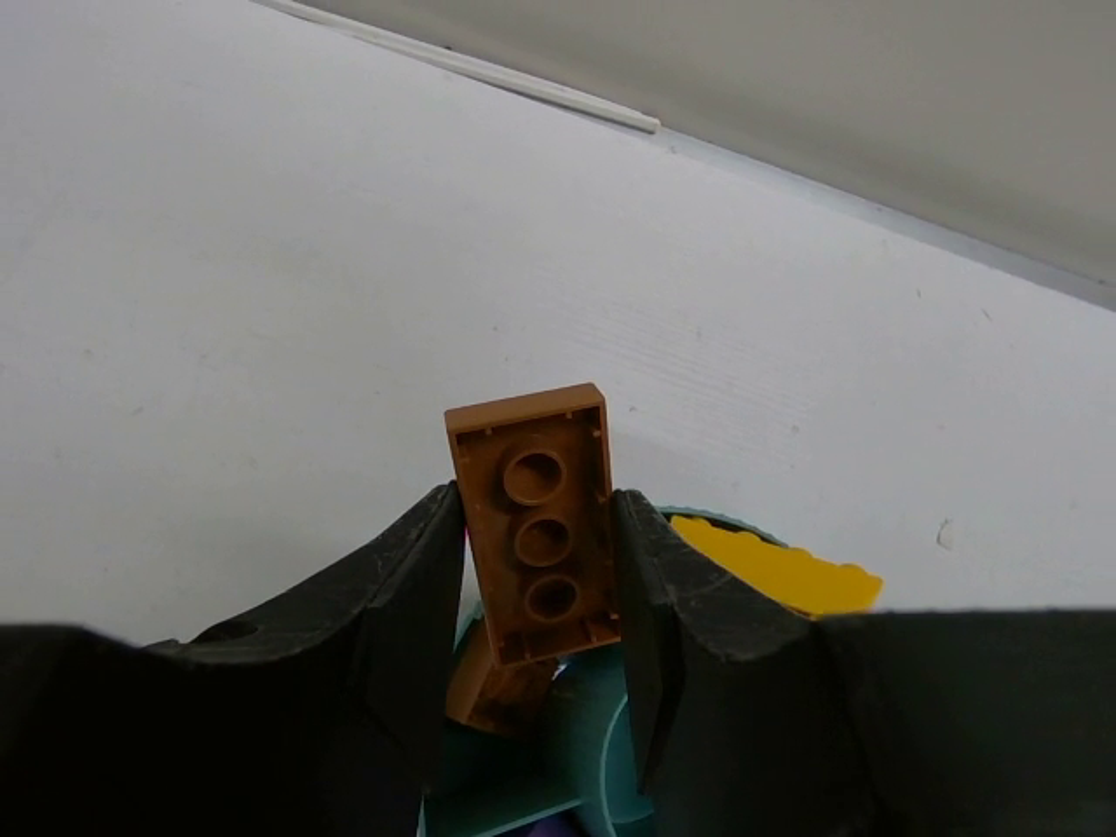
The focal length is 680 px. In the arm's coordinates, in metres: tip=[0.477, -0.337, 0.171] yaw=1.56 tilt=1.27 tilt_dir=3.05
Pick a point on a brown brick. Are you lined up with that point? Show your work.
Brown brick: pixel (537, 523)
Going straight down, the gripper lands at: (536, 502)
Gap right in the image: about 0.000 m
Gap up in the image: about -0.005 m
Image right, in the arm's axes = (cos(yaw), sin(yaw)) = (cos(1.56), sin(1.56)) = (0.011, 1.000)
Image up, in the arm's axes = (-sin(yaw), cos(yaw)) = (-1.000, 0.011)
Move = gap right * image right + gap up * image up = 0.000 * (0.011, 1.000) + (-0.005) * (-1.000, 0.011) = (0.005, 0.000) m
Target = tip + move = (0.477, -0.337) + (0.005, 0.000) = (0.482, -0.337) m
Distance to move = sqrt(0.005^2 + 0.000^2) = 0.005 m
Lined up (within 0.02 m)? 0.005 < 0.02, so yes
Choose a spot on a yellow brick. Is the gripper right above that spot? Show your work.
Yellow brick: pixel (776, 567)
Going straight down, the gripper lands at: (536, 502)
Gap right in the image: about 0.079 m
Gap up in the image: about -0.005 m
Image right, in the arm's axes = (cos(yaw), sin(yaw)) = (cos(1.56), sin(1.56)) = (0.011, 1.000)
Image up, in the arm's axes = (-sin(yaw), cos(yaw)) = (-1.000, 0.011)
Move = gap right * image right + gap up * image up = 0.079 * (0.011, 1.000) + (-0.005) * (-1.000, 0.011) = (0.006, 0.079) m
Target = tip + move = (0.477, -0.337) + (0.006, 0.079) = (0.483, -0.258) m
Distance to move = sqrt(0.006^2 + 0.079^2) = 0.079 m
Lined up (within 0.02 m)? 0.079 >= 0.02, so no
